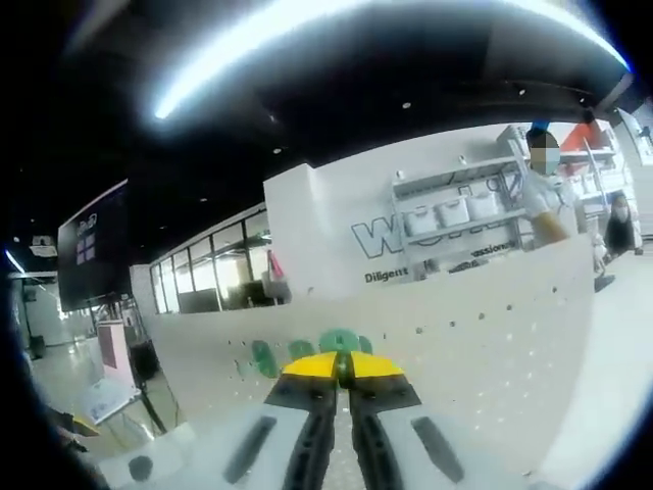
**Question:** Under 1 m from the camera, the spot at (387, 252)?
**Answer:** No.

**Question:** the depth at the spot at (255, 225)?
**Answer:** 3.87 m.

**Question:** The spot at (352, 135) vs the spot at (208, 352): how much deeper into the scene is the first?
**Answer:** 2.13 m.

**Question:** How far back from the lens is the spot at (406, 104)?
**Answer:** 1.88 m.

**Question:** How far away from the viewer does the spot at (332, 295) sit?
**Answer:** 2.58 m.

